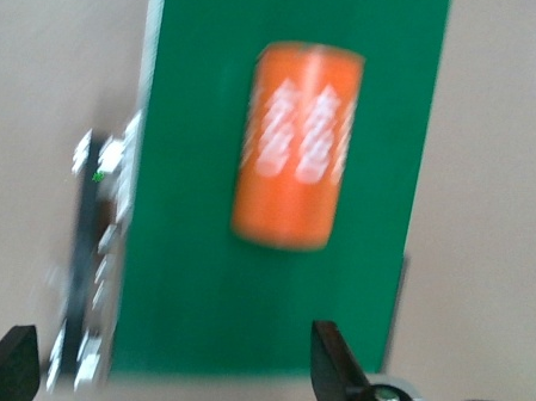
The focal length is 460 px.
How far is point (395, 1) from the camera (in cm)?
23.0
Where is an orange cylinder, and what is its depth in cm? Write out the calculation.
Pixel: (305, 93)
Endpoints: (245, 136), (345, 155)
Span in the image = √((345 − 245)² + (155 − 136)²) = 102 px
Physical span ≈ 4.8 cm
Depth = focal length × physical span / span in the image = 460 × 4.8 / 102 = 21.6 cm
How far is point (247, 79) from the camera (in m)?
0.223
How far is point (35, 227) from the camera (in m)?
0.278
